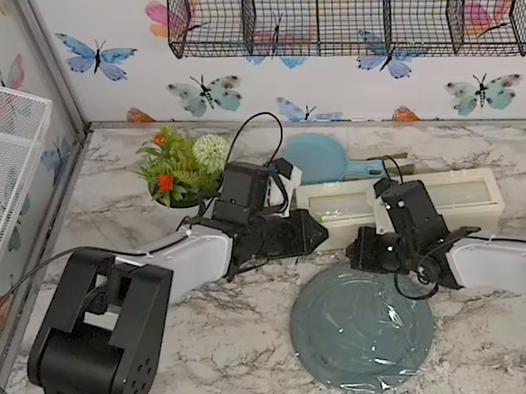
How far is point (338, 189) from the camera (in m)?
1.030
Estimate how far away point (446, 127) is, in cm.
124.1
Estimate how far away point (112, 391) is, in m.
0.503
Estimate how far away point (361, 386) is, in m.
0.874
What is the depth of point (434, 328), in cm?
95.2
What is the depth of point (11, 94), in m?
0.780
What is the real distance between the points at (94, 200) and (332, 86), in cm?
50.0
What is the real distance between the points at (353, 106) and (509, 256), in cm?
64.4
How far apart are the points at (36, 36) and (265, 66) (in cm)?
40.1
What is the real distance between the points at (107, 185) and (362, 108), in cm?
51.8
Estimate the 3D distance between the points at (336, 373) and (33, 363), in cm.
46.9
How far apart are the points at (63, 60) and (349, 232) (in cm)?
63.5
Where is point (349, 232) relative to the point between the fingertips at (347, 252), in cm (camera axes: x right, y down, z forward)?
0.2, -3.7, -3.8
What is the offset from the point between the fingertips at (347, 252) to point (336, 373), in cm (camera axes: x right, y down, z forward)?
-1.8, 16.1, -13.0
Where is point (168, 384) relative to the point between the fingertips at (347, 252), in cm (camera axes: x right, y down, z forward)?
-26.5, 18.1, -12.1
